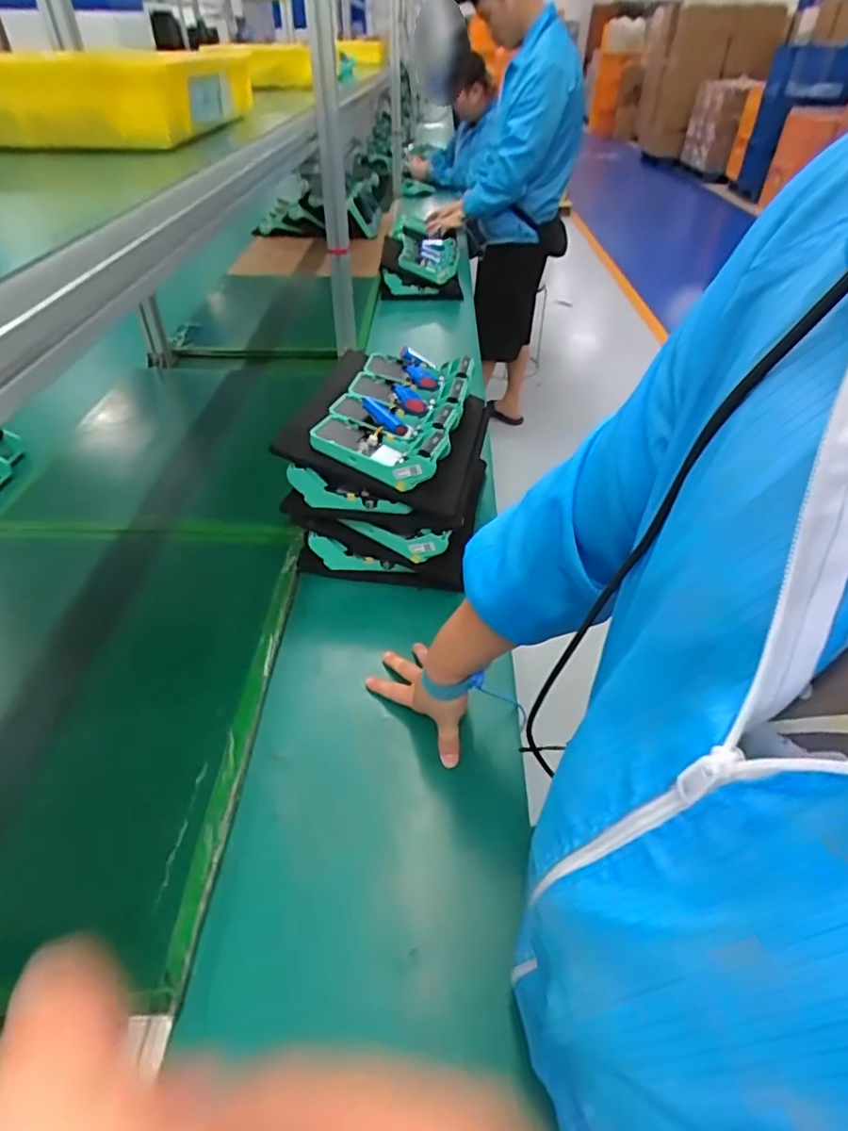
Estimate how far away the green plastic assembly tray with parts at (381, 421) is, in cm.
87.0
